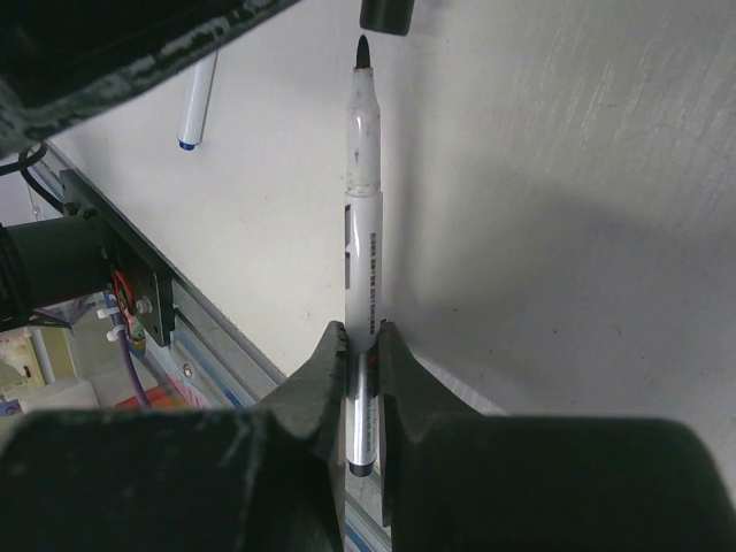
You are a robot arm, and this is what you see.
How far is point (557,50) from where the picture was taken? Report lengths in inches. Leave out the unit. 3.6
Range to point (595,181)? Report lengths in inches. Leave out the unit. 3.7
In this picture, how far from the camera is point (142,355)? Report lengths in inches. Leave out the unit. 15.4
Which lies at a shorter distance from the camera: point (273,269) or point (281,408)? point (281,408)
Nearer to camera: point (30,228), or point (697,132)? point (697,132)
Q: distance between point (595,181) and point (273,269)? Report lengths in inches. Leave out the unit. 5.4
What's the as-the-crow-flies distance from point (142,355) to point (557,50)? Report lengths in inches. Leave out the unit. 15.8
